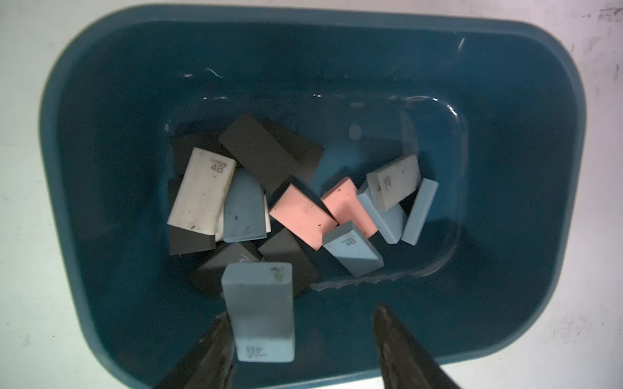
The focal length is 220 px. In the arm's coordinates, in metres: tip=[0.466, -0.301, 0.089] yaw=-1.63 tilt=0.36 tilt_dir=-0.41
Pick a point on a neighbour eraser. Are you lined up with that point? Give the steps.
Neighbour eraser: pixel (295, 211)
Spot straight below the gripper: (297, 254)
Gap right in the image ≈ -0.001 m
Gap up in the image ≈ 0.030 m
Image right, in the arm's axes = (cos(yaw), sin(yaw)) = (cos(-1.63), sin(-1.63)) = (-0.059, -0.998)
Image up, in the arm's axes = (-sin(yaw), cos(yaw)) = (0.998, -0.059)
Move = gap right × image right + gap up × image up = -0.001 × (-0.059, -0.998) + 0.030 × (0.998, -0.059) = (0.030, -0.001) m
New position = tip + move = (0.466, -0.301) + (0.030, -0.001) = (0.496, -0.302) m
Length of the move = √(0.030² + (-0.001)²) = 0.030 m
Lined up (within 0.02 m)? 0.030 ≥ 0.02, so no
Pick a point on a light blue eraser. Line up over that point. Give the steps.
Light blue eraser: pixel (429, 185)
Spot straight below the gripper: (297, 254)
Gap right in the image ≈ 0.091 m
Gap up in the image ≈ 0.046 m
Image right, in the arm's axes = (cos(yaw), sin(yaw)) = (cos(-1.63), sin(-1.63)) = (-0.059, -0.998)
Image up, in the arm's axes = (-sin(yaw), cos(yaw)) = (0.998, -0.059)
Move = gap right × image right + gap up × image up = 0.091 × (-0.059, -0.998) + 0.046 × (0.998, -0.059) = (0.041, -0.094) m
New position = tip + move = (0.466, -0.301) + (0.041, -0.094) = (0.507, -0.395) m
Length of the move = √(0.041² + (-0.094)²) = 0.103 m
Already lined up (within 0.02 m)? 0.103 ≥ 0.02, so no
